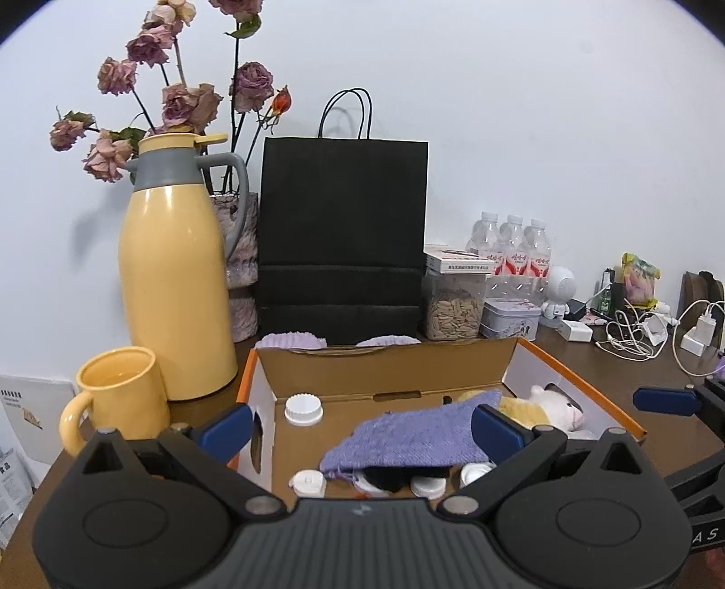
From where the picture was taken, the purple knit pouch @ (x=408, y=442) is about 25.5cm away.
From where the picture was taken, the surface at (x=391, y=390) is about 39.4cm away.
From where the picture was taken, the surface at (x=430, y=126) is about 54.4cm away.
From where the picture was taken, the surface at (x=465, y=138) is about 55.9cm away.
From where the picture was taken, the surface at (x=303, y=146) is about 44.5cm away.
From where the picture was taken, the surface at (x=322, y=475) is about 26.0cm away.
